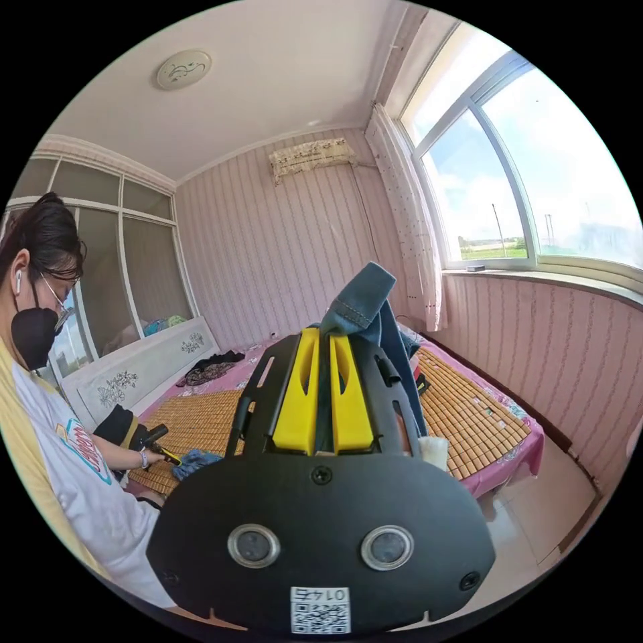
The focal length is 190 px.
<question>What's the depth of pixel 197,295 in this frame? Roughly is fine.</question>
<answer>2.0 m</answer>
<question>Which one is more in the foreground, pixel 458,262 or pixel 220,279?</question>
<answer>pixel 458,262</answer>
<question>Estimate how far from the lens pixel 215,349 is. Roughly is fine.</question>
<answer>2.1 m</answer>
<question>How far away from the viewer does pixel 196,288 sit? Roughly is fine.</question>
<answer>2.0 m</answer>
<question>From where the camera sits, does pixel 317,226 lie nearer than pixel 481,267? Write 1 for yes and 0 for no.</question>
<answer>0</answer>
